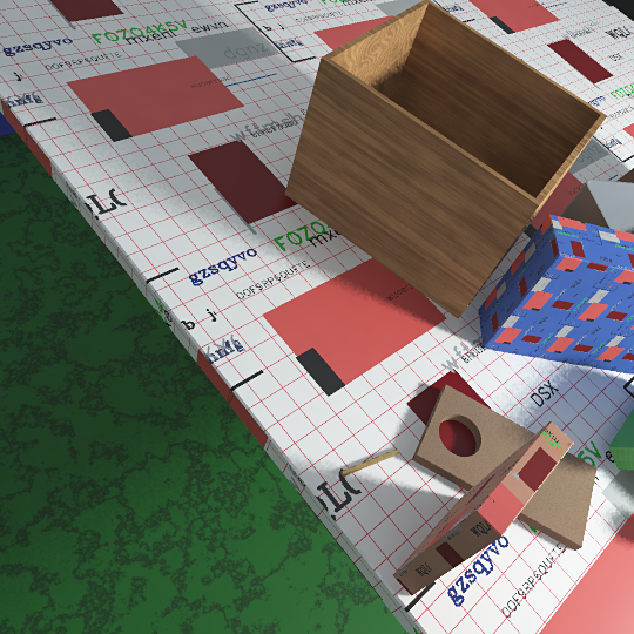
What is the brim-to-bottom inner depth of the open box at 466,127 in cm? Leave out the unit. 18.0
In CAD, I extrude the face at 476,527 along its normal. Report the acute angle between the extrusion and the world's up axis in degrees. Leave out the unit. 90
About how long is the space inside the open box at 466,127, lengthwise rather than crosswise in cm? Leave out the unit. 24.2
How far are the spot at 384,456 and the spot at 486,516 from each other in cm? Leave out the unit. 19.6
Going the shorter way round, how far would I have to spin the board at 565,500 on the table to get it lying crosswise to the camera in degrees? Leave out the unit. 27
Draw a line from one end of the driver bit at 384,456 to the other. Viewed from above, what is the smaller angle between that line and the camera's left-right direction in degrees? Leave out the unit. 25
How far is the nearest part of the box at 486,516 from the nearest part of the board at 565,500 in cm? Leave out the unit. 1.1
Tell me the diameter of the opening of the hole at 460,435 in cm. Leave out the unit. 4.5
